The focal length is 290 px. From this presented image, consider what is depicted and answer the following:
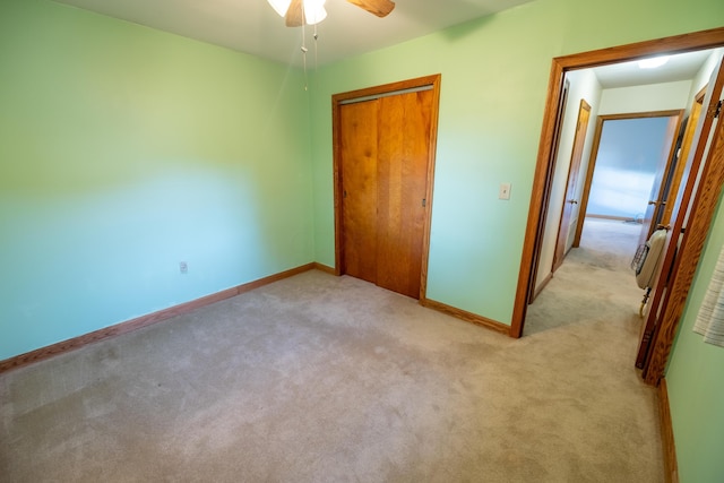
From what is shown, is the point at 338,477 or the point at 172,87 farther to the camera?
the point at 172,87

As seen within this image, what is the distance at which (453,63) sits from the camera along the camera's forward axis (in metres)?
2.16

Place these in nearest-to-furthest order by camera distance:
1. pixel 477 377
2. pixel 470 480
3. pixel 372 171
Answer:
pixel 470 480
pixel 477 377
pixel 372 171

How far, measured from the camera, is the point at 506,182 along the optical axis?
2.10 m

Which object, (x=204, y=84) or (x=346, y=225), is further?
(x=346, y=225)

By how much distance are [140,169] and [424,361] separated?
101 inches

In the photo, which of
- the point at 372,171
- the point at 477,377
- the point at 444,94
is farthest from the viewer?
the point at 372,171

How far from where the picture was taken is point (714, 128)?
4.91ft

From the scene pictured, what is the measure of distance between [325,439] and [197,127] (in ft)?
8.32

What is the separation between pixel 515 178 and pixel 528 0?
1071mm

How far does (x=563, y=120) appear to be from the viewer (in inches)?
97.7

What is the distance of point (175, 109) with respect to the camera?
2322 mm

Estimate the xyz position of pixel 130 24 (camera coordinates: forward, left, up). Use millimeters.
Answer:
(2020, 1627, 1528)

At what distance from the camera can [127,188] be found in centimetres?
219

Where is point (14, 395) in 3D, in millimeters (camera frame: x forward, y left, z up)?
(1678, 2033, -899)

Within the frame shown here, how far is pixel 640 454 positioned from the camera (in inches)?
53.0

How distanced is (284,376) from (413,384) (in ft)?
2.71

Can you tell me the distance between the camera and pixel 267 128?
2.94m

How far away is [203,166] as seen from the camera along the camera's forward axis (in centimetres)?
255

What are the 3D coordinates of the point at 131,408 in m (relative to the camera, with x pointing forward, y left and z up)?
(1.60, 1.29, -0.94)

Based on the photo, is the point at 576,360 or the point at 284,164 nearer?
the point at 576,360

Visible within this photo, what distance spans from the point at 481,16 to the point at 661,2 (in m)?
0.93

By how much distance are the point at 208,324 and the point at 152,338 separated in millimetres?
395
